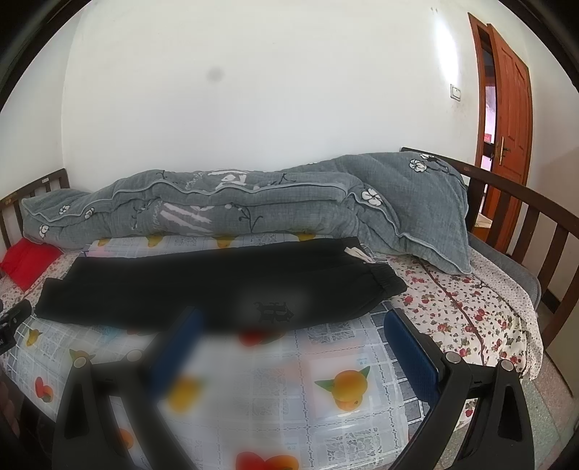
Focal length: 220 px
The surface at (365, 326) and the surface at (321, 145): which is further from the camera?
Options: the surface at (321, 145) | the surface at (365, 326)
the surface at (321, 145)
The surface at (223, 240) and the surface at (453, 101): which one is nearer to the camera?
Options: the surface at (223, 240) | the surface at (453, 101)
the surface at (223, 240)
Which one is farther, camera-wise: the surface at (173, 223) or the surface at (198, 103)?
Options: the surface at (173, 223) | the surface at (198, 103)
the surface at (198, 103)
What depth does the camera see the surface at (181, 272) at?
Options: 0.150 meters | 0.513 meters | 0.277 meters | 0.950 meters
0.513 meters
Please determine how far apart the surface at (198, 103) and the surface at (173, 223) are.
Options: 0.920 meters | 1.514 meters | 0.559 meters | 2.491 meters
0.559 meters
